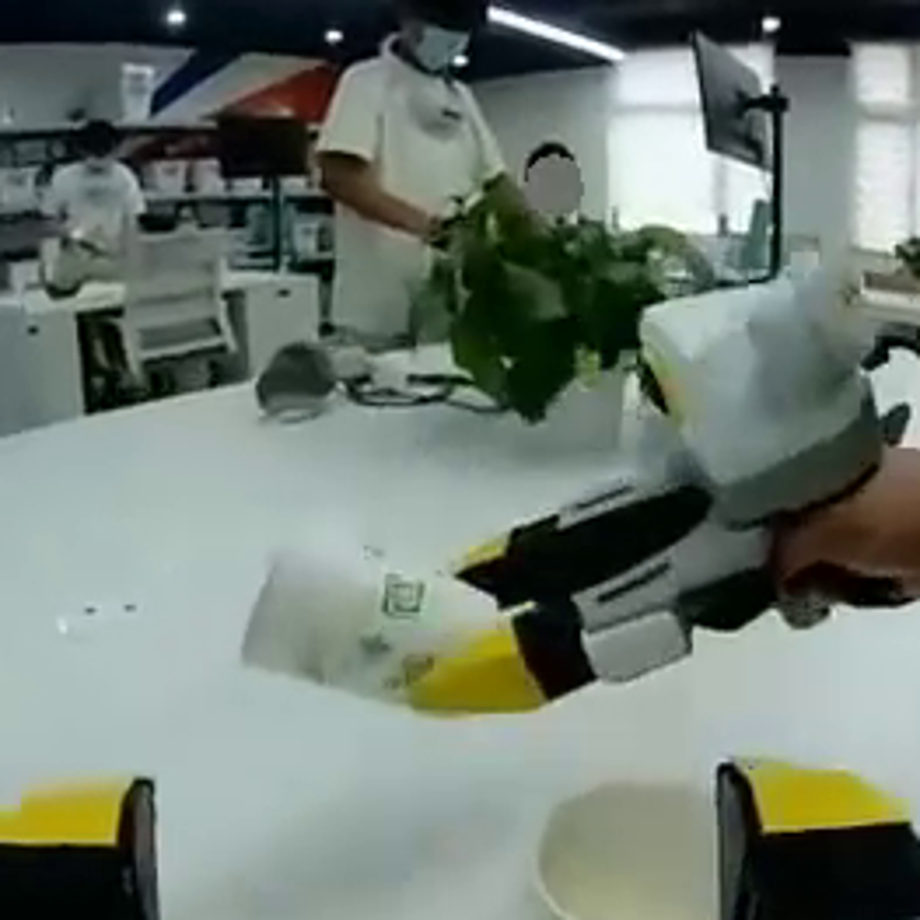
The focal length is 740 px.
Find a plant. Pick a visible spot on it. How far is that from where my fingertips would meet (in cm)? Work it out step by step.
Where the fingertips would meet: pixel (416, 717), depth ≈ 12.4 cm
Plant: pixel (540, 295), depth ≈ 79.1 cm
Ahead = object depth − fingertip depth = 79.1 − 12.4 = 66.7 cm
Right of the fingertips ≈ 12.2 cm
Down from the fingertips ≈ -19.9 cm
Total distance = √(ahead² + right² + down²) = √(66.7² + 12.2² + (-19.9)²) = 70.7 cm
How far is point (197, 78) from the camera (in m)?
5.567
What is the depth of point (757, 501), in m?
0.215
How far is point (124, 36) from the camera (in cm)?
489.4
